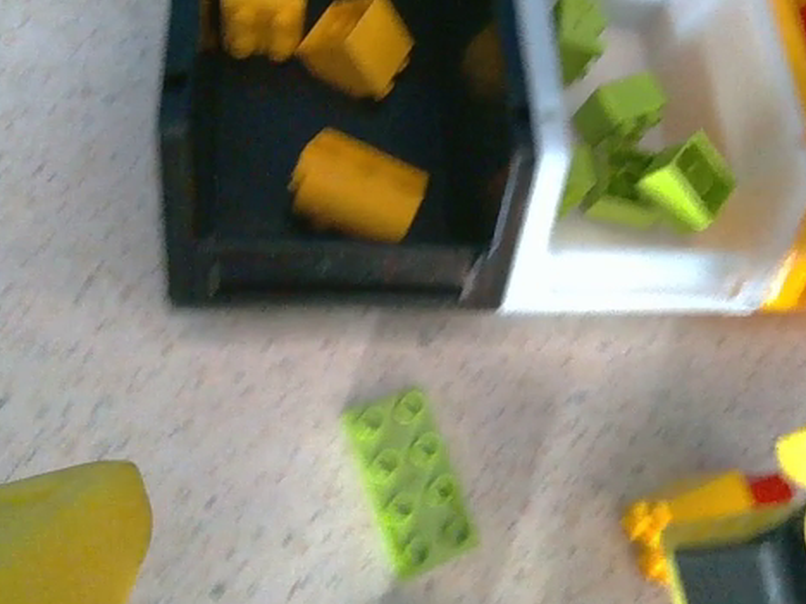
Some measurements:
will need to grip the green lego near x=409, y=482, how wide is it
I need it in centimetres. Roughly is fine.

About 3 centimetres

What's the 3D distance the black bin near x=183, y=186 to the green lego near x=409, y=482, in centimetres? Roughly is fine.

About 13 centimetres

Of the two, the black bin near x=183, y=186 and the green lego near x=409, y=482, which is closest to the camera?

The black bin

